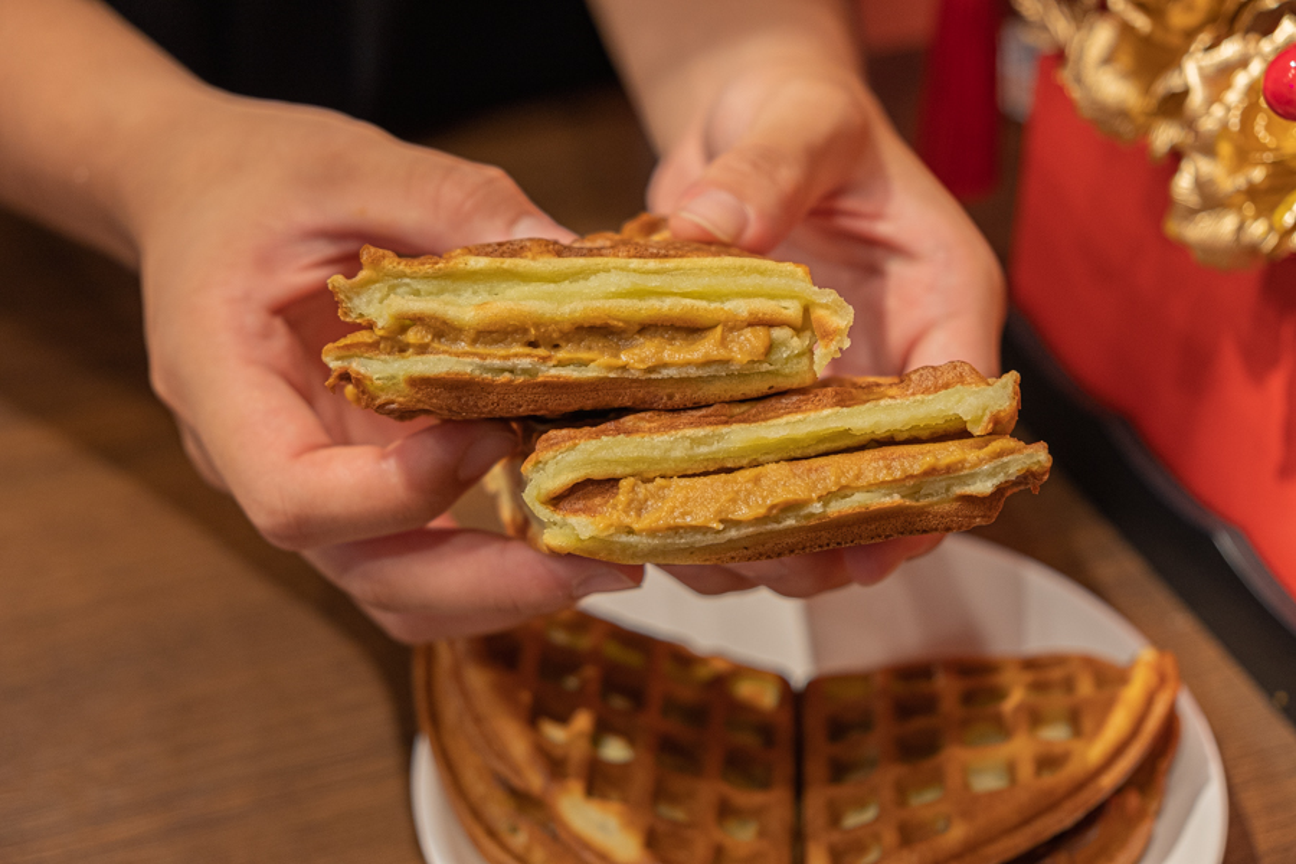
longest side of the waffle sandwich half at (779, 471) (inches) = 4
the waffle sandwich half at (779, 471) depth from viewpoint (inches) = 9
